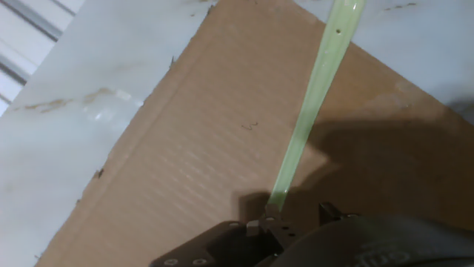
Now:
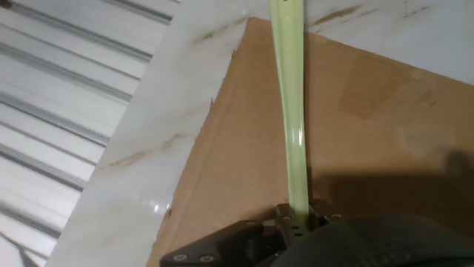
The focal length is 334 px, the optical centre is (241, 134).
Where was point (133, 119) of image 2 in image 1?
[58, 61]
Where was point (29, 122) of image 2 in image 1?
out of view
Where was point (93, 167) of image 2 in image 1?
[6, 106]
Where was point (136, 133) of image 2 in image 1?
[59, 78]
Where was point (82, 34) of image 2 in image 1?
out of view
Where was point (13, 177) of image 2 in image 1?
out of view
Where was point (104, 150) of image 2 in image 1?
[21, 88]
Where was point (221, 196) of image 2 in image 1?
[138, 167]
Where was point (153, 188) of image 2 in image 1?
[68, 142]
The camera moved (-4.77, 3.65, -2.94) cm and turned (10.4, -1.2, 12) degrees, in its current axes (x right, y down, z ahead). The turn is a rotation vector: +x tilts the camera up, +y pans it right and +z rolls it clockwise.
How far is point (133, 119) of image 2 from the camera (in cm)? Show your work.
Same point in image 1: (58, 61)
Lens distortion: small
Without the rotation = (58, 61) rotated by (-10.4, 1.2, -12) degrees = (65, 160)
Disparity in x = 65 - 133 = -68 px
Pixels from centre = 65 - 241 = -176 px
Depth = (focal length · move right - pixels from centre · move ahead) / disparity = (334 · (-4.77) - (-176) · (-2.94)) / (-68) = (-1593.18 - 517.44) / (-68) = -2110.62 / (-68) = 31.0 cm
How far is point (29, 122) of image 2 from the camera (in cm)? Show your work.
Same point in image 1: out of view, so can't triangulate
Depth by eye ≈ 31.8 cm
